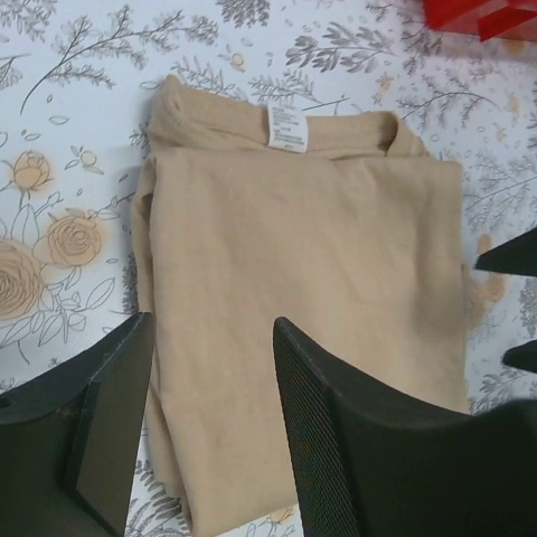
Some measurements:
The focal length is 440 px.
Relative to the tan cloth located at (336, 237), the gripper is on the left.
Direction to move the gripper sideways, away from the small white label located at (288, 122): left.
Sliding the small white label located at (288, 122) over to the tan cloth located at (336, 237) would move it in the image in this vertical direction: down.
